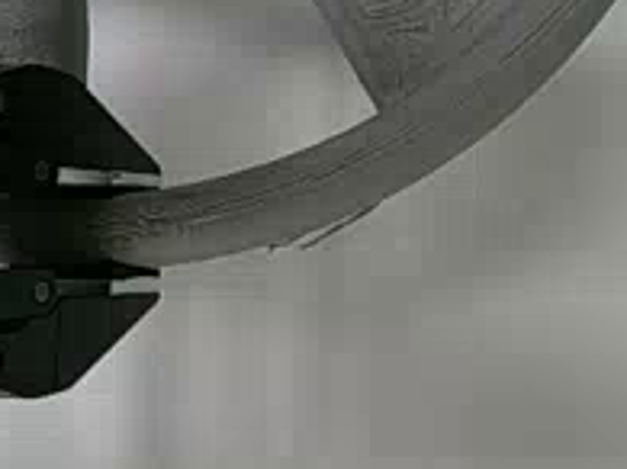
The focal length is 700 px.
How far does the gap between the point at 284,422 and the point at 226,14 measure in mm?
168

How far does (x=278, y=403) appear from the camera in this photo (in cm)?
29.2

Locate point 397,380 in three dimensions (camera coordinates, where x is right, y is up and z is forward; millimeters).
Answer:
(36, -62, 294)

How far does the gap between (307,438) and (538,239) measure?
5.15 inches

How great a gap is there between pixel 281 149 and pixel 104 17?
8.5cm

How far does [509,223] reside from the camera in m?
0.30

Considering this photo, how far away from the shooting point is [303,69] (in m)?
0.29

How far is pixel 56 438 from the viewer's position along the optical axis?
0.29 metres

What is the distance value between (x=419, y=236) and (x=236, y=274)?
0.08 m

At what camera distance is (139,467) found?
290mm

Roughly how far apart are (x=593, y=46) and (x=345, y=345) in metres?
0.17

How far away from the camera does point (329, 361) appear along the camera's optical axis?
0.29m

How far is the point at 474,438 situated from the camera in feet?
0.96

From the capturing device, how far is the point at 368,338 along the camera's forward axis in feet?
0.96

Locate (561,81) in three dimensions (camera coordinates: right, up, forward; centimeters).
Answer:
(11.2, 6.9, 30.0)

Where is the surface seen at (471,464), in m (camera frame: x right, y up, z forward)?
(0.069, -0.100, 0.294)

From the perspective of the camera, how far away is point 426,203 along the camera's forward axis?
29.7cm

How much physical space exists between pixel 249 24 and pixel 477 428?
0.20 metres
